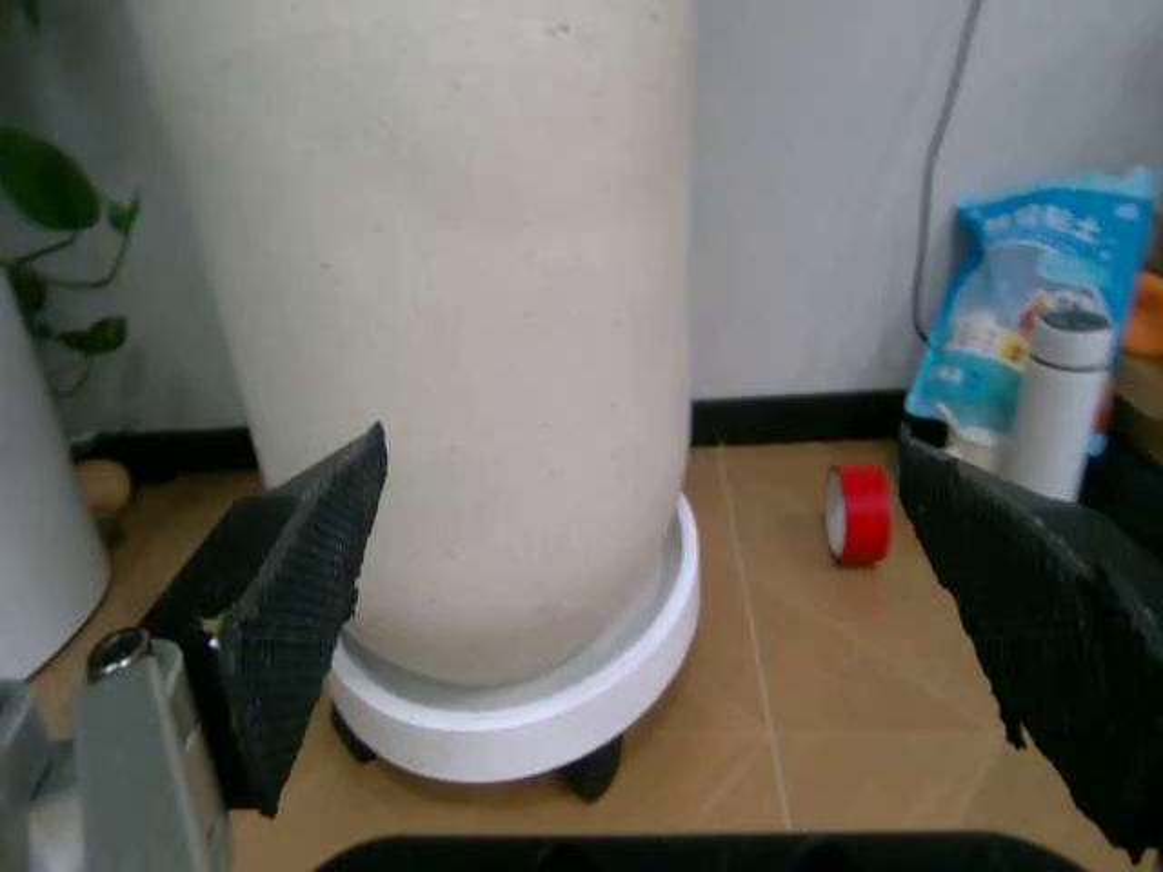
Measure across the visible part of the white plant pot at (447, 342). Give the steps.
True size ≈ 33.6 cm
Endpoints: (229, 342), (685, 342)
Size in pixels = 685 - 229 = 456 px
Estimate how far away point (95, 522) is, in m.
0.927
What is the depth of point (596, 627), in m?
0.484
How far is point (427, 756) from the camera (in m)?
0.483
